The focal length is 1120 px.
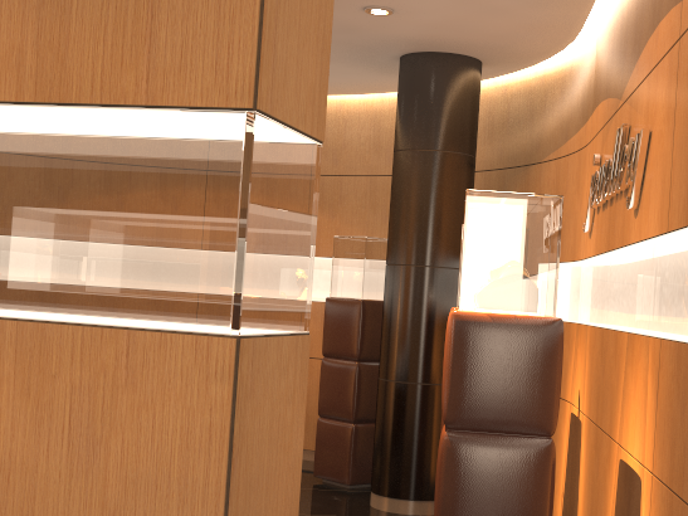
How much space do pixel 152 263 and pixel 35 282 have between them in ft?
0.78

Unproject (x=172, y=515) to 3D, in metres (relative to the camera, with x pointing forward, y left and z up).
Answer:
(2.00, 0.30, -0.46)

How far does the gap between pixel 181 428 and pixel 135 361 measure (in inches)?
5.9

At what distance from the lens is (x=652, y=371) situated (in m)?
4.32

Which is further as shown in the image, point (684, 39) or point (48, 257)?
point (684, 39)

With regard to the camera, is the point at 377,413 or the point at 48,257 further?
the point at 377,413

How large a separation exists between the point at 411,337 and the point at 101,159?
19.6ft

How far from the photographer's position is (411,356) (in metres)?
7.93

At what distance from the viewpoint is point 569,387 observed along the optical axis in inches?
283

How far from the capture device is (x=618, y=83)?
5880 millimetres

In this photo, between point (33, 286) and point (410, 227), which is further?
point (410, 227)

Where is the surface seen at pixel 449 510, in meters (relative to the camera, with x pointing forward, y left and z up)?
(4.50, -0.43, -1.02)

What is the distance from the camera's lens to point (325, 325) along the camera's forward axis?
29.8 ft

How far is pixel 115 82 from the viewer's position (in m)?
2.07

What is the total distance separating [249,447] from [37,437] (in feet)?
1.29

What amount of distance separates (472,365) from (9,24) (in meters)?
2.78

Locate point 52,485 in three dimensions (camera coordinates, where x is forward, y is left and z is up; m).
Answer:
(2.07, 0.53, -0.42)

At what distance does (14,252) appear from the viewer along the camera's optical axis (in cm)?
212

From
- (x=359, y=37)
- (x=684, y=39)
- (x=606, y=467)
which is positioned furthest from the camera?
(x=359, y=37)

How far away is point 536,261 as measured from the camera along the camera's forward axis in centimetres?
454

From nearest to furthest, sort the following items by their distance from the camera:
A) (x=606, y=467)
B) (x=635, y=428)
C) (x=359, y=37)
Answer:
1. (x=635, y=428)
2. (x=606, y=467)
3. (x=359, y=37)

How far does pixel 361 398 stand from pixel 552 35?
3220mm

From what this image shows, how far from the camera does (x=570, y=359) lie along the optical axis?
283 inches
